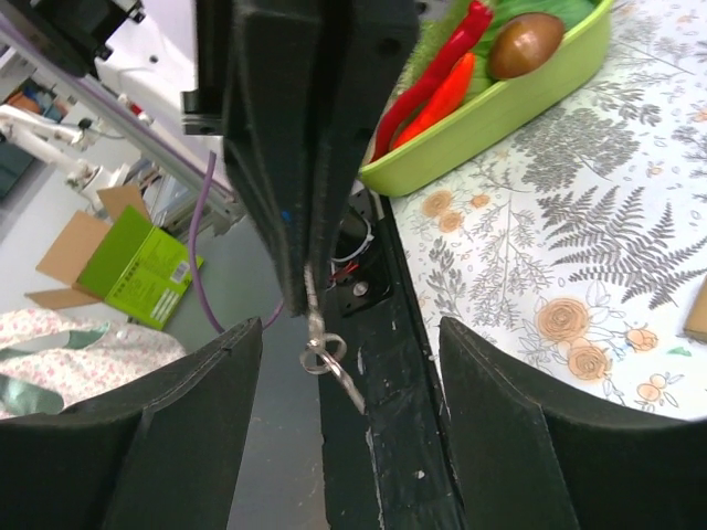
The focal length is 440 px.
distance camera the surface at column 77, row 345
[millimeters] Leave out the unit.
532
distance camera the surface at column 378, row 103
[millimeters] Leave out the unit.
145
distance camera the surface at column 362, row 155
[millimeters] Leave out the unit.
158
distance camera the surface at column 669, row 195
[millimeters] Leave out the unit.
354
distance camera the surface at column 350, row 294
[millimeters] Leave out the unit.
514
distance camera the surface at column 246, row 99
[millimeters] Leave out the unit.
134
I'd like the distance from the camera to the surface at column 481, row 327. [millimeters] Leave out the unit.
389
